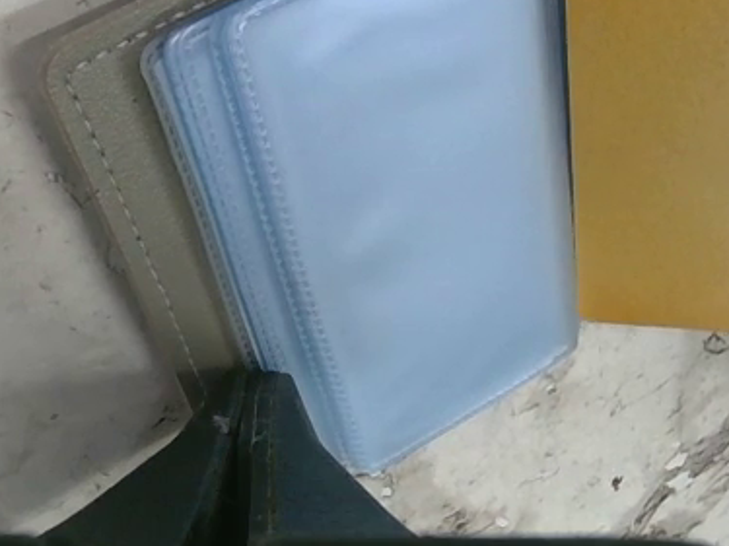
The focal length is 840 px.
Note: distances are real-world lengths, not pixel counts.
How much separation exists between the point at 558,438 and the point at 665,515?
0.247 feet

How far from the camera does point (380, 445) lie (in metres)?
0.160

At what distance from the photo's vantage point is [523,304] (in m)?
0.164

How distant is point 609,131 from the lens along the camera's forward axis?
148 millimetres

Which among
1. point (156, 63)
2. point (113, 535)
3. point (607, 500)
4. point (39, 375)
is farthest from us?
point (607, 500)

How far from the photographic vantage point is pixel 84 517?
8.1 cm

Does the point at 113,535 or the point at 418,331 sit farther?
the point at 418,331

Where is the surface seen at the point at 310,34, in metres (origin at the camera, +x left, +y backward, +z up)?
(0.008, -0.118, 0.033)

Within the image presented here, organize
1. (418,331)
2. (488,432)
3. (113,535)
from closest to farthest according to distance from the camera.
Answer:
(113,535)
(418,331)
(488,432)

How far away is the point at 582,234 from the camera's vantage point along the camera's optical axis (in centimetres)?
16.2

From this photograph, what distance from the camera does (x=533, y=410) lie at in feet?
0.677

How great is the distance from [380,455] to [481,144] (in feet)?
0.201

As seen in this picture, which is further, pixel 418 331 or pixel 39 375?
pixel 418 331

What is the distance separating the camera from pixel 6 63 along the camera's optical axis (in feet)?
0.356

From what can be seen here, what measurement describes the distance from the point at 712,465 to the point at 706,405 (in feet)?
0.098

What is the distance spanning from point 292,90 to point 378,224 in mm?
28

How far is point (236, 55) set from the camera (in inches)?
4.44

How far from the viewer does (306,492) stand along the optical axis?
0.089 meters

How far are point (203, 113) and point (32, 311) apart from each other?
4.1 cm

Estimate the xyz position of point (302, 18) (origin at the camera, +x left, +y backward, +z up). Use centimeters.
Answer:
(0.9, -11.6, 3.5)

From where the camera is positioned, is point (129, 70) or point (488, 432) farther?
point (488, 432)

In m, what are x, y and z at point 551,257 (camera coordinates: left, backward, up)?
(-0.035, -0.162, 0.003)

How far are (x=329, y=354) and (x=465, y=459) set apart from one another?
0.228 ft
